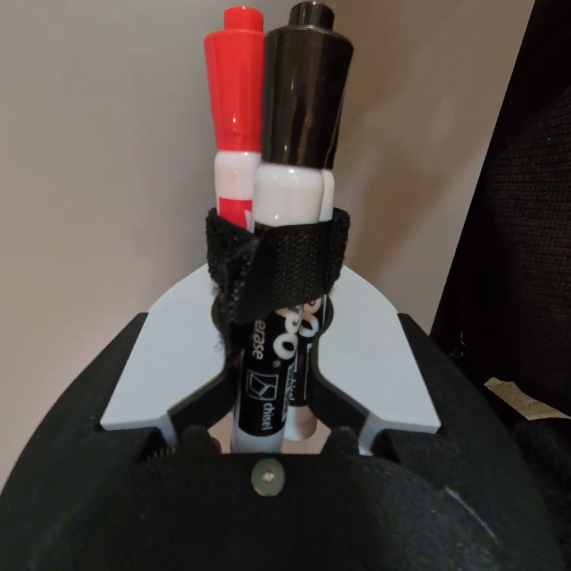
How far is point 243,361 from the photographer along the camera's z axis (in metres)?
0.083

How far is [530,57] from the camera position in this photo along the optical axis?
8.20 inches

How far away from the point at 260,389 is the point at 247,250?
0.042 meters

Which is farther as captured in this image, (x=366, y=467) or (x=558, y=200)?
(x=558, y=200)

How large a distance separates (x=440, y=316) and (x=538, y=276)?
115mm

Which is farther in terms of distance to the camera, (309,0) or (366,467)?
(309,0)

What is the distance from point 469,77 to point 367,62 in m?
0.069

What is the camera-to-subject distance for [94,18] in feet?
0.388

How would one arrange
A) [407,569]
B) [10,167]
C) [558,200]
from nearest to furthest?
[407,569] → [10,167] → [558,200]

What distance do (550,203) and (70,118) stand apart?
29.4 cm

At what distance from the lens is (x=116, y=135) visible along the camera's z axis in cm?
13.4

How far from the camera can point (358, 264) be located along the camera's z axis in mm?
200

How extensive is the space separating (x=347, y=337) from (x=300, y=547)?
51 millimetres

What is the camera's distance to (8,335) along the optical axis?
0.493ft

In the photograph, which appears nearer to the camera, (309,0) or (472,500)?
(472,500)

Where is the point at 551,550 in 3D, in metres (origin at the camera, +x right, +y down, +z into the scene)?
(0.042, 0.042, 0.047)

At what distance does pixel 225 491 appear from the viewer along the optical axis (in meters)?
0.048

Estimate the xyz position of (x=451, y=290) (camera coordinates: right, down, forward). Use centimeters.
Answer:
(16.9, 0.6, 30.2)

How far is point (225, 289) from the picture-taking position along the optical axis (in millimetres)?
72

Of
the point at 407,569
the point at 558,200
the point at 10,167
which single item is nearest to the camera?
the point at 407,569

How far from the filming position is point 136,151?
0.457 feet

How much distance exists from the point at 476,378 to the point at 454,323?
0.082 m

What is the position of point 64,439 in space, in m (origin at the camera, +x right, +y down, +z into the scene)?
(-0.046, 0.032, 0.057)
